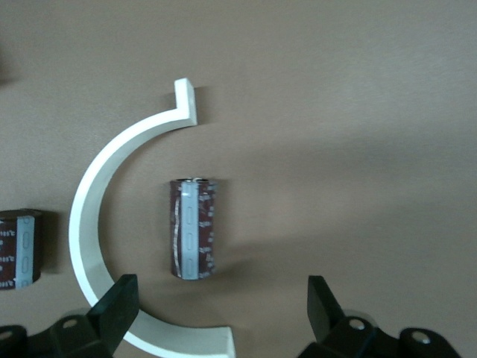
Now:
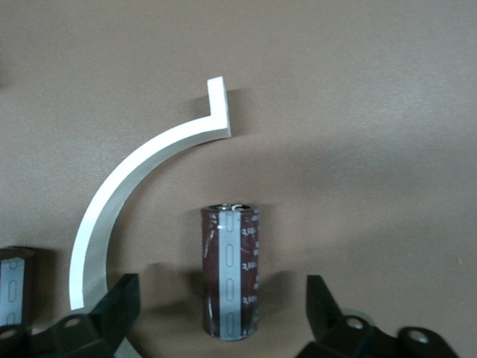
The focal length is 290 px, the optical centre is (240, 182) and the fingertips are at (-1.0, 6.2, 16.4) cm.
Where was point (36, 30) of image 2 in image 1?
[40, 34]
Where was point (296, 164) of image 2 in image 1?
[248, 148]
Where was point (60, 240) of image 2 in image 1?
[61, 204]
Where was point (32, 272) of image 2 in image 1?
[40, 228]
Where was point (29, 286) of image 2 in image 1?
[38, 239]
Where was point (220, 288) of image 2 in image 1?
[182, 240]
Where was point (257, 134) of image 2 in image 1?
[218, 123]
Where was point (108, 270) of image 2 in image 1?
[99, 229]
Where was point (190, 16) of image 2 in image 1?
[165, 25]
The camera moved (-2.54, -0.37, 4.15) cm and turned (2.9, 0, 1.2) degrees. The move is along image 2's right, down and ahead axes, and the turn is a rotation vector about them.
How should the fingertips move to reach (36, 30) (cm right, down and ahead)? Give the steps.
Match in image 1: (40, 34)
Lens distortion: small
Corrected for the turn = (40, 34) rotated by (-2.9, 0, -1.2) degrees = (42, 56)
Parallax in y = 56 - 30 = 26 px
Pixels from centre = 56 - 182 = -126 px
Depth = (focal length * move down - pixels from centre * move ahead) / parallax = (290 * (-0.37) - (-126) * 4.15) / 26 = (-107.3 - (-522.9)) / 26 = 415.6 / 26 = 16.0 cm
Right of the camera: about -11.4 cm
Down from the camera: about -8.5 cm
Offset = (right, down, depth) - fingertips = (-11.4, -8.5, 16.0) - (-1.0, 6.2, 16.4) = (-10.4, -14.7, -0.4) cm
Would closing now pinch that exact spot? no
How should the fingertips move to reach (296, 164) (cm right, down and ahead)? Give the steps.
Match in image 1: (248, 148)
Lens distortion: small
Corrected for the turn = (248, 148) rotated by (-2.9, 0, -1.2) degrees = (247, 163)
Parallax in x = 247 - 296 = -49 px
Pixels from centre = 247 - 240 = 7 px
Depth = (focal length * move right - pixels from centre * move ahead) / parallax = (290 * (-2.54) - 7 * 4.15) / (-49) = (-736.6 - 29.05) / (-49) = -765.65 / (-49) = 15.6 cm
Right of the camera = (x - centre x) * depth / focal length = (296 - 240) * 15.6 / 290 = 3.0 cm
Down from the camera = (y - centre y) * depth / focal length = (164 - 182) * 15.6 / 290 = -1.0 cm
Offset = (right, down, depth) - fingertips = (3.0, -1.0, 15.6) - (-1.0, 6.2, 16.4) = (4.0, -7.2, -0.8) cm
Would closing now pinch that exact spot? no
